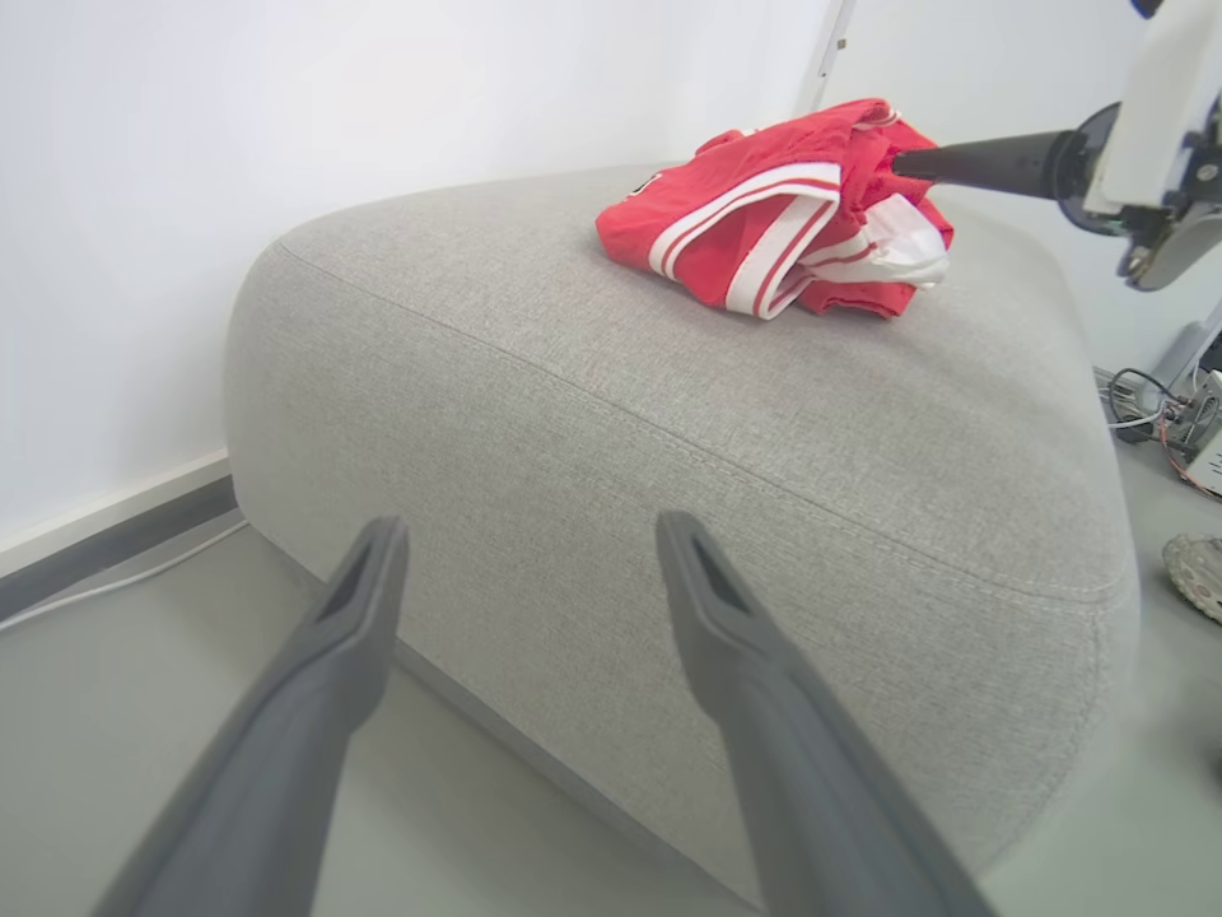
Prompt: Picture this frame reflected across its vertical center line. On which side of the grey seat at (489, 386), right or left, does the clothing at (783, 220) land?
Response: left

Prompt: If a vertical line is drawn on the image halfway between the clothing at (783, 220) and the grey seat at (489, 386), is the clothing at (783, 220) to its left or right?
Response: right

